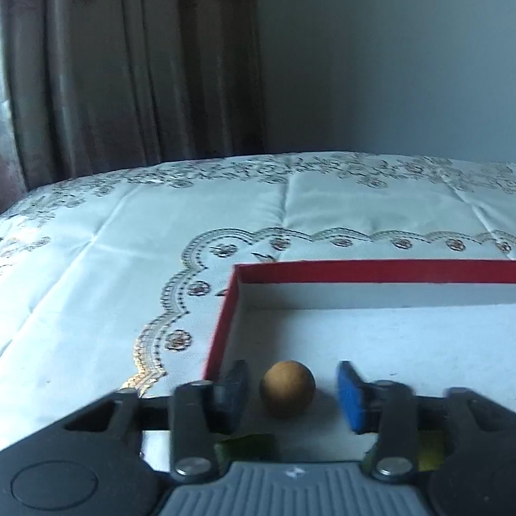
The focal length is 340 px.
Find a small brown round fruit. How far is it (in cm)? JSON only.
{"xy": [287, 384], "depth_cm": 15.3}
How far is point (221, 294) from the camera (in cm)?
24.3
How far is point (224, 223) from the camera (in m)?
0.32
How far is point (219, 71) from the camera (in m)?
0.91
